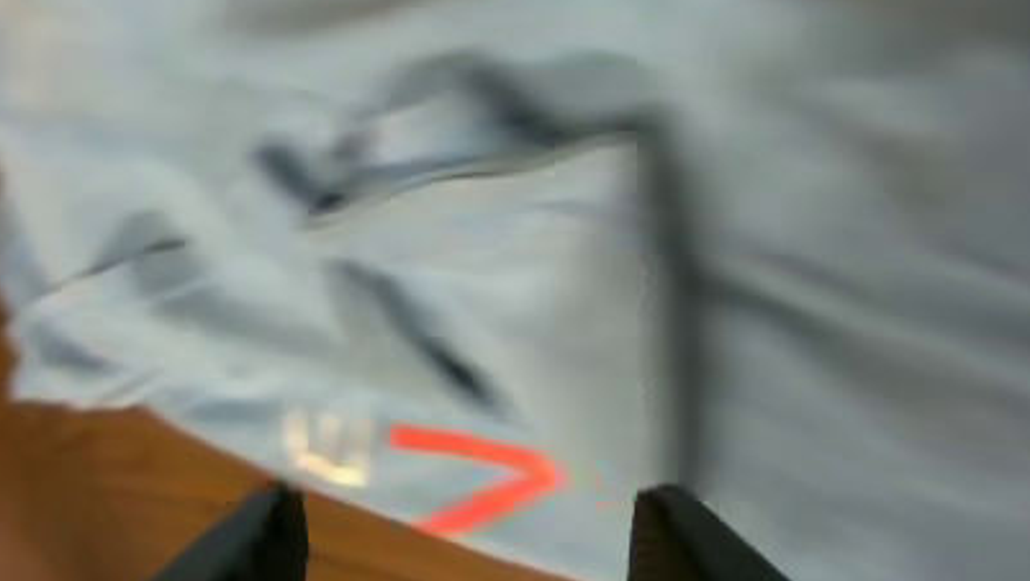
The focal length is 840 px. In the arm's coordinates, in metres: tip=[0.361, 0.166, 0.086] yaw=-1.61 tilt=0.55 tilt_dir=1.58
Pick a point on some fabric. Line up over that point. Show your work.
Fabric: at (607, 188)
Where the gripper would land: (713, 220)
Error right in the image ≈ -0.018 m
Error up in the image ≈ 0.007 m
Image right, in the arm's axes = (cos(yaw), sin(yaw)) = (cos(-1.61), sin(-1.61)) = (-0.039, -0.999)
Image up, in the arm's axes = (-sin(yaw), cos(yaw)) = (0.999, -0.039)
Move = error right * image right + error up * image up = -0.018 * (-0.039, -0.999) + 0.007 * (0.999, -0.039) = (0.008, 0.018) m
Target = tip + move = (0.361, 0.166) + (0.008, 0.018) = (0.369, 0.184) m
Distance to move = sqrt(0.008^2 + 0.018^2) = 0.01970 m
Lined up already (within 0.02 m)? 0.01970 < 0.02, so yes
